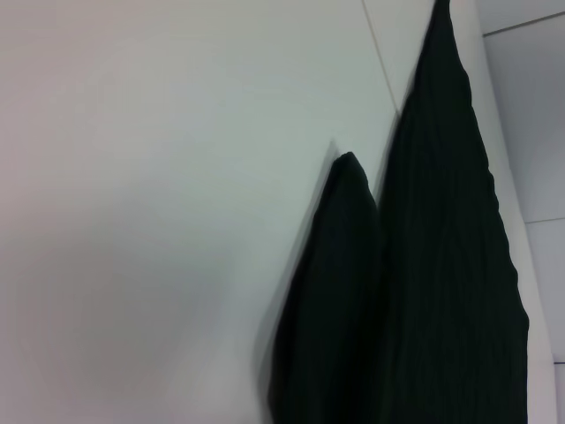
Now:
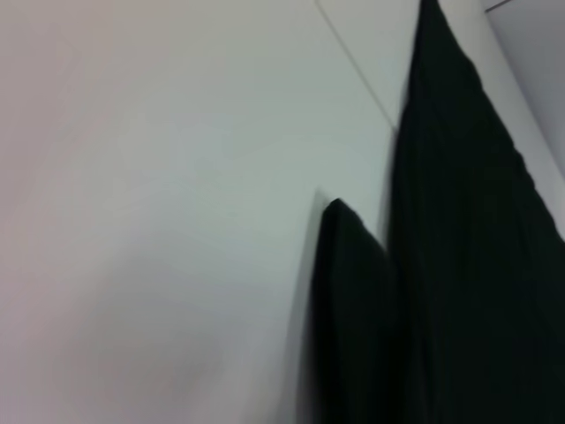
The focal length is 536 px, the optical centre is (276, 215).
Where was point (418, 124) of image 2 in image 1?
[418, 115]
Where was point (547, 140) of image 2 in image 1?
[513, 171]
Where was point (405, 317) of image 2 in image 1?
[386, 281]
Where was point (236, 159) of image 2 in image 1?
[270, 86]
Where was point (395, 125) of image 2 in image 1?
[399, 111]
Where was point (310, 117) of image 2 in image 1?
[333, 74]
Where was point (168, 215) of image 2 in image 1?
[210, 114]
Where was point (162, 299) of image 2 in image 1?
[197, 189]
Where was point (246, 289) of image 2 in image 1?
[264, 207]
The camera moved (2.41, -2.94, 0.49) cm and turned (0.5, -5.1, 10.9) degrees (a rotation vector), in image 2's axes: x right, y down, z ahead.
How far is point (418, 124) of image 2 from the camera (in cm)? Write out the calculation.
Match in image 1: (418, 115)
Lens distortion: small
Without the rotation = (418, 115) rotated by (-0.5, 5.1, -10.9) degrees = (448, 87)
Disparity in y = 87 - 124 = -37 px
Pixels from centre = 87 - 215 = -128 px
Depth = (focal length * move down - pixels from centre * move ahead) / disparity = (536 * (-2.94) - (-128) * 0.49) / (-37) = (-1575.84 - (-62.72)) / (-37) = -1513.12 / (-37) = 40.9 cm
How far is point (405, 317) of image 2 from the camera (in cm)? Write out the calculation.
Match in image 1: (386, 281)
Lens distortion: small
Without the rotation = (386, 281) rotated by (-0.5, 5.1, -10.9) degrees = (448, 260)
Disparity in y = 260 - 317 = -57 px
Pixels from centre = 260 - 215 = 45 px
Depth = (focal length * move down - pixels from centre * move ahead) / disparity = (536 * (-2.94) - 45 * 0.49) / (-57) = (-1575.84 - 22.05) / (-57) = -1597.89 / (-57) = 28.0 cm
